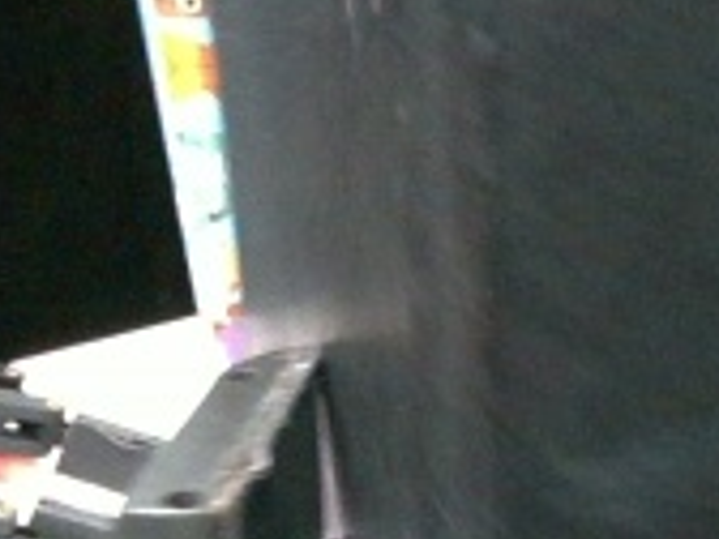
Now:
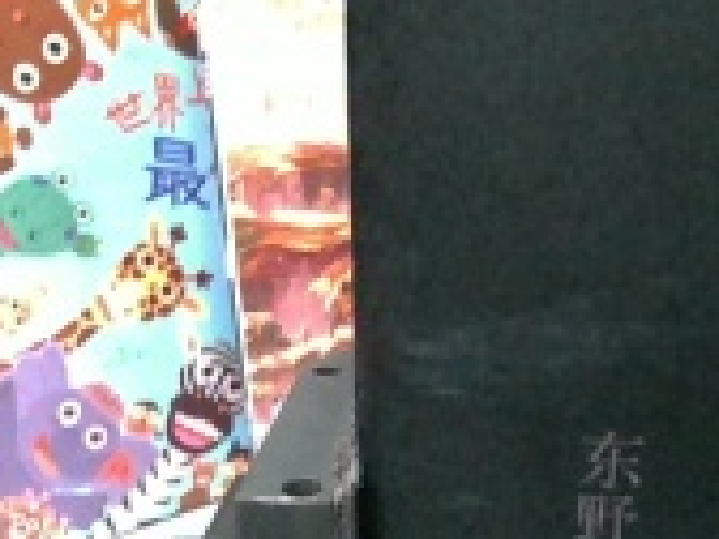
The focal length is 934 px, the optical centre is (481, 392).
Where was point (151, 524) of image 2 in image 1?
hidden
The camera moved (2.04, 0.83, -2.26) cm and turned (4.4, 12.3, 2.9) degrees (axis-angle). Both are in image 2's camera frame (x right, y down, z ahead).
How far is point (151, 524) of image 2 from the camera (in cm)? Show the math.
In image 1: hidden, so can't triangulate
Depth ≈ 40.7 cm
